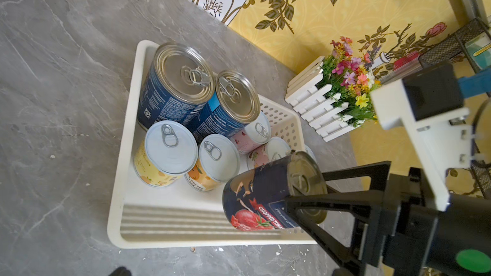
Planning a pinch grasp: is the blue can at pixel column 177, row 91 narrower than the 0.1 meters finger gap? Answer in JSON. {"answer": true}
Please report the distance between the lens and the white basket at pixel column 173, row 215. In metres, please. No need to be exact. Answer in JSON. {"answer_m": 0.32}
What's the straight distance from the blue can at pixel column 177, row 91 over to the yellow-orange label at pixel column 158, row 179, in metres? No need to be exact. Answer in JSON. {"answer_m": 0.11}
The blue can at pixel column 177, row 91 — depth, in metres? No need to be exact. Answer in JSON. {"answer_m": 0.26}
